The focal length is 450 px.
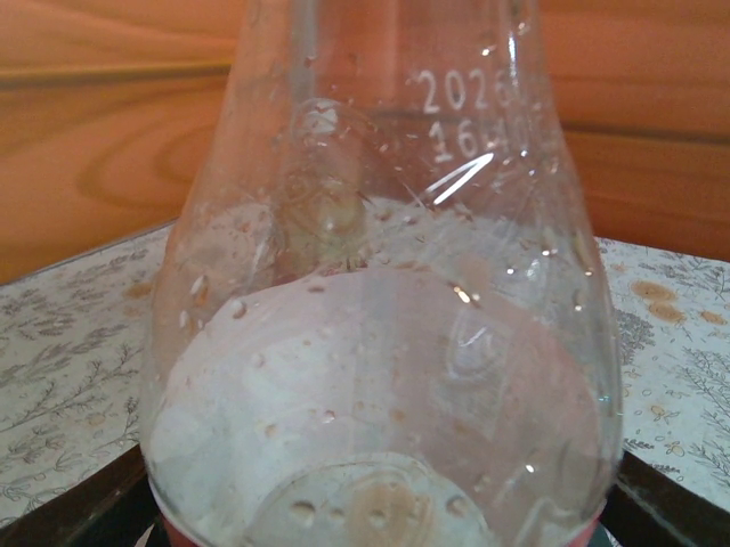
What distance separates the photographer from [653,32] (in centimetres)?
49.0

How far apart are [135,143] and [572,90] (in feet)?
1.819

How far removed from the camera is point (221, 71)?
2.102 ft

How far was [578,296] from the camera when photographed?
1.351ft

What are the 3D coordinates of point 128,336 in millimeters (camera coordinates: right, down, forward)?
(-194, 53, 362)

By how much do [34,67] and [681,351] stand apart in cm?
65.7

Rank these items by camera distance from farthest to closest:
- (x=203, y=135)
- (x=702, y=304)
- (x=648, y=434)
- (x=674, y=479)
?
(x=203, y=135), (x=702, y=304), (x=648, y=434), (x=674, y=479)

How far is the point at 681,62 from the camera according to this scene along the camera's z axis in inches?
19.25

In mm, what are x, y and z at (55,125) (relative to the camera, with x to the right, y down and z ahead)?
(-339, -160, 480)

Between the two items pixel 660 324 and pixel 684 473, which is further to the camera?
pixel 660 324

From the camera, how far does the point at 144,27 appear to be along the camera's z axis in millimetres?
529

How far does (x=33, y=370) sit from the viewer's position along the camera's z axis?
12.73 inches

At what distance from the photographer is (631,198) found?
56.6 centimetres

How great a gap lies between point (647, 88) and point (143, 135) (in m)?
0.618

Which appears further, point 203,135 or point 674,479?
point 203,135

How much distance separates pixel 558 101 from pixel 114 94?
0.545 metres

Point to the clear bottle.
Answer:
[376,342]

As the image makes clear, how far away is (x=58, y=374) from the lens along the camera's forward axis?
1.050 feet
